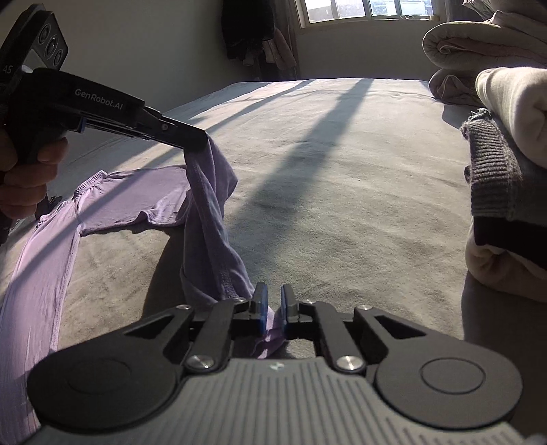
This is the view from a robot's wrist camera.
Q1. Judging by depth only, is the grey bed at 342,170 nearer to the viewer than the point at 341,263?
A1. no

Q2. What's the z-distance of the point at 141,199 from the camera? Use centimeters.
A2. About 35.1 centimeters.

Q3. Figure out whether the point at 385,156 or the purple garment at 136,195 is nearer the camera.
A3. Going with the point at 385,156.

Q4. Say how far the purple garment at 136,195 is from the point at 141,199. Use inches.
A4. Best guess: 1.0 inches.

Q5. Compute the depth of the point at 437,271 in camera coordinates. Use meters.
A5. The depth is 0.152 meters.

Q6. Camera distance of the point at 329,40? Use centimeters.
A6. Estimated at 189.2 centimeters.

